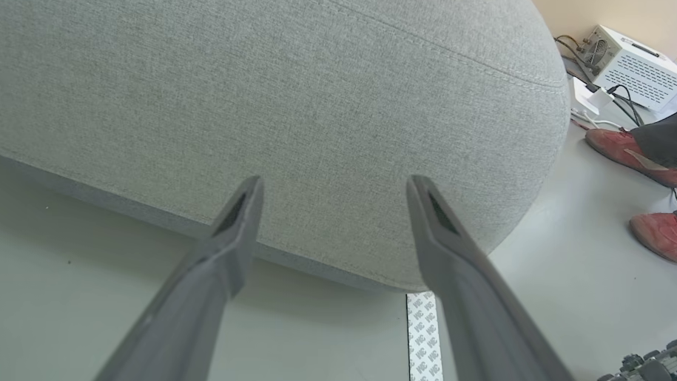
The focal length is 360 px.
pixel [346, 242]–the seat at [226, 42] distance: 18.0 cm.
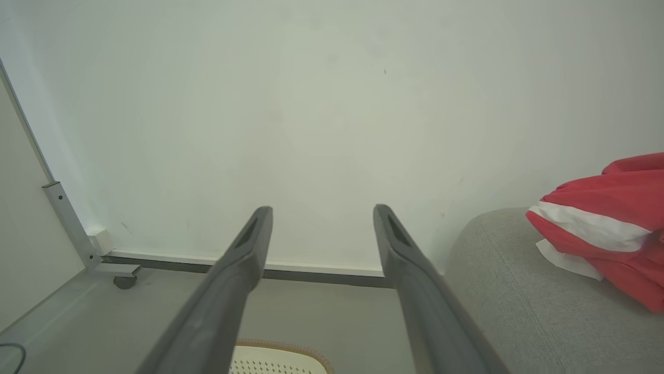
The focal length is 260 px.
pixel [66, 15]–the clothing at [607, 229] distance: 112.7 cm.
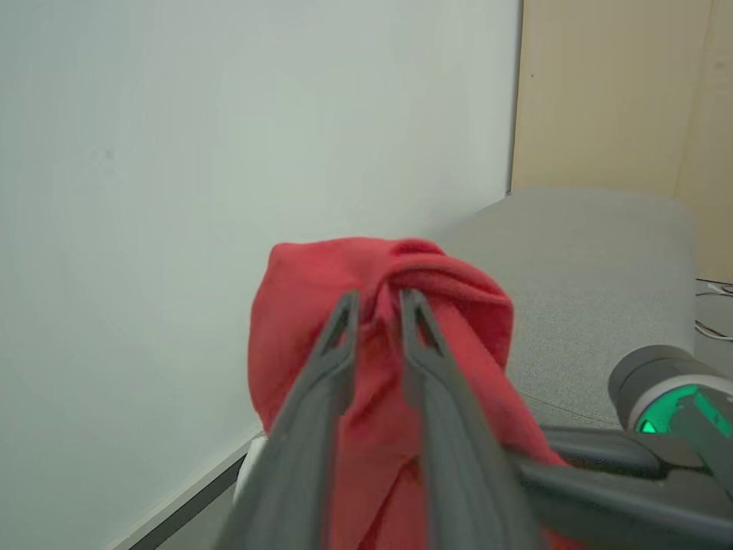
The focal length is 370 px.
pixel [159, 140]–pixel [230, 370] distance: 37.7 cm.
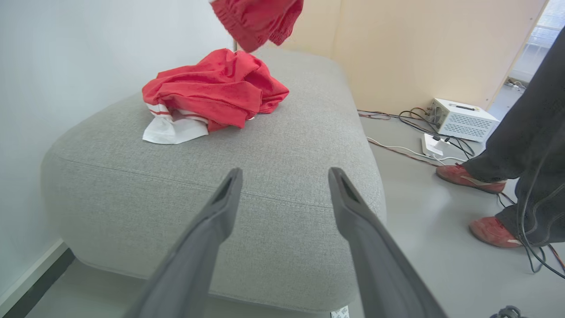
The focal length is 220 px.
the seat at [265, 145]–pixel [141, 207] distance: 19.3 cm.
